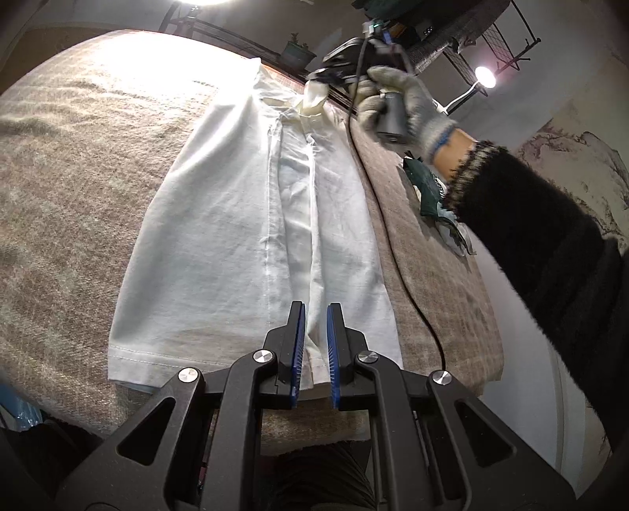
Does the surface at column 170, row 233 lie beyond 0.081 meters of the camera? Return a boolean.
True
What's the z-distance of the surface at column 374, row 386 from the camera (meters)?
0.069 meters.
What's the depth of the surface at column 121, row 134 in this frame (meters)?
It's 0.147 meters away.
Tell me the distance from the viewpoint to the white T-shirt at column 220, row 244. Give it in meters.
Roughly 0.161 meters.
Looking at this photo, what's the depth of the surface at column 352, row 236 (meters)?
I'd estimate 0.267 meters.
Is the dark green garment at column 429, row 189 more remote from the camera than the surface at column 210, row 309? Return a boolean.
True
